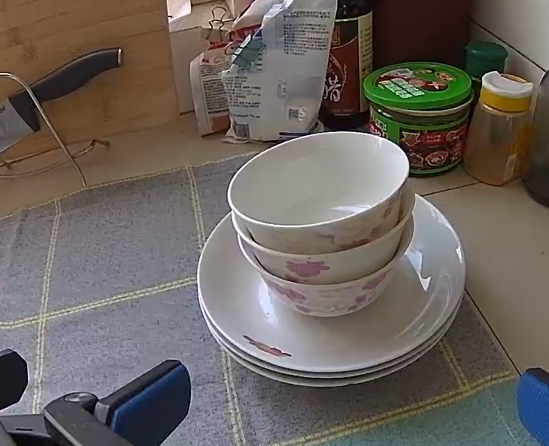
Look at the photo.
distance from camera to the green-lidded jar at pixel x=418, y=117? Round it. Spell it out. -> Forty-three centimetres.
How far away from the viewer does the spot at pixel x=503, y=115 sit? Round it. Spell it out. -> Forty-one centimetres.
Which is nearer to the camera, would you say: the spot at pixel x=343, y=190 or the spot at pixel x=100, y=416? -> The spot at pixel x=100, y=416.
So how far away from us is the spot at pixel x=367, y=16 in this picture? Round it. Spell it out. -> Forty-eight centimetres.
